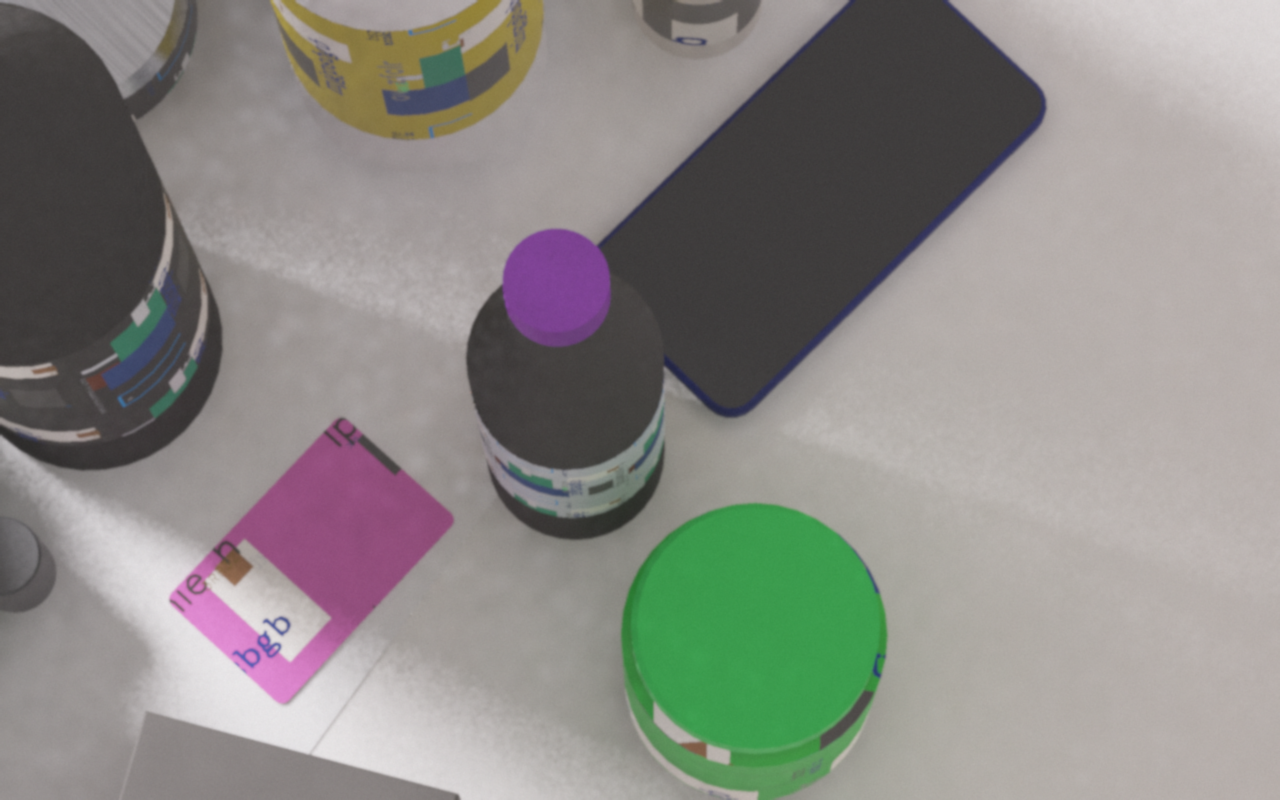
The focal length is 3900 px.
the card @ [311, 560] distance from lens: 1.30 meters.
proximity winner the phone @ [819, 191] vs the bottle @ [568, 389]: The bottle.
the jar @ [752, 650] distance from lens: 1.18 meters.
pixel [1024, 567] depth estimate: 1.30 meters.
